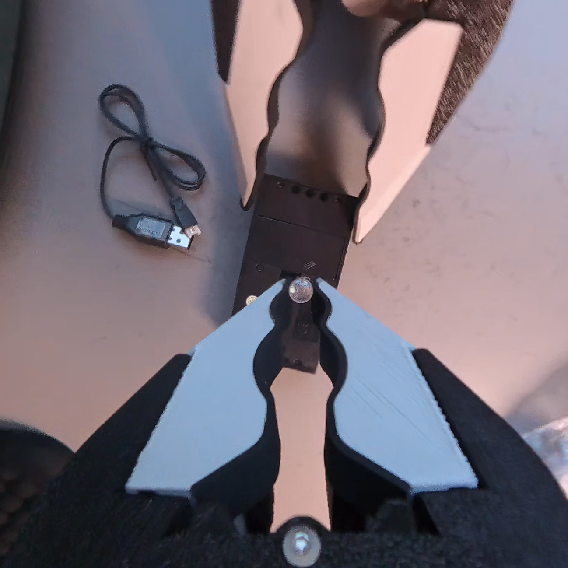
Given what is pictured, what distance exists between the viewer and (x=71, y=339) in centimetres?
24.0

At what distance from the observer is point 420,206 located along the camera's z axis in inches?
8.58

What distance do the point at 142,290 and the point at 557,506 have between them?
0.230 meters

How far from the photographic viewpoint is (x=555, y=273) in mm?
212

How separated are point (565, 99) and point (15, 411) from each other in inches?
15.79

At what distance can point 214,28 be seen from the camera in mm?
151

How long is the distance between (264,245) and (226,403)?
0.435 feet

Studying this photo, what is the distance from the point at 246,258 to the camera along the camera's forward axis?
20.4 cm

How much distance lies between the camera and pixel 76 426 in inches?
9.57

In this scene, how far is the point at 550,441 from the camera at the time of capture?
19.6cm

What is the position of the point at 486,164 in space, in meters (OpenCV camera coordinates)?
(0.122, -0.070, 0.213)

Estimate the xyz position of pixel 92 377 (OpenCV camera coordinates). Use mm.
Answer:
(-128, 65, 240)

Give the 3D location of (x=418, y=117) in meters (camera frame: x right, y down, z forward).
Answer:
(0.055, -0.066, 0.147)

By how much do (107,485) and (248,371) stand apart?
37 mm

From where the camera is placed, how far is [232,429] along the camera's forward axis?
7.2 cm

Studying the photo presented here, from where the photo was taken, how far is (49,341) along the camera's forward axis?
242 mm
